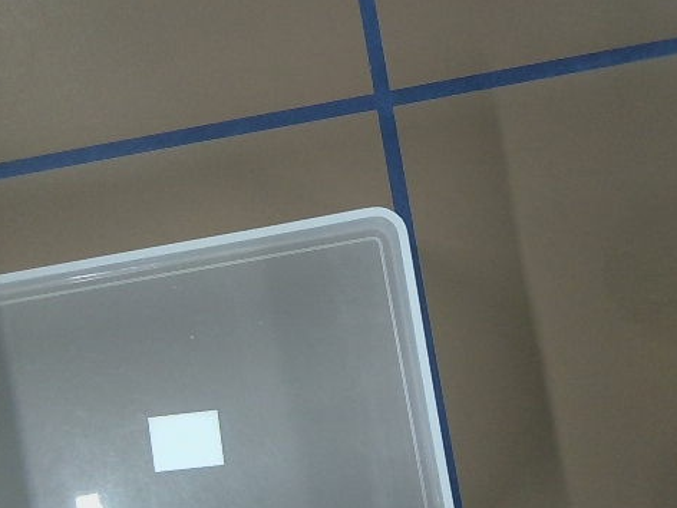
Distance between the spot at pixel (17, 455) and the spot at pixel (228, 13) please
[1] 0.154 m [2] 0.314 m
2
Distance between the spot at pixel (27, 134) and the spot at pixel (509, 141) please
[1] 1.426 m [2] 0.143 m [3] 0.308 m [4] 0.663 m
3
Distance between the spot at pixel (614, 247) and the spot at pixel (241, 226) please
[1] 0.233 m [2] 0.035 m [3] 0.124 m [4] 0.066 m
1
What distance is the spot at pixel (27, 134) from the camera at?
[1] 4.192 m [2] 1.969 m [3] 0.435 m [4] 0.925 m
3
Please tell me the depth of the spot at pixel (241, 226) as seen from the camera.
[1] 0.426 m [2] 0.267 m [3] 0.167 m
1
What's the depth of the spot at pixel (228, 13) in this frame?
[1] 1.511 m [2] 0.421 m [3] 0.797 m [4] 0.222 m
2
If I'm looking through this camera, how far away is the spot at pixel (231, 468)?
[1] 0.102 m [2] 0.880 m [3] 0.429 m [4] 0.209 m
3
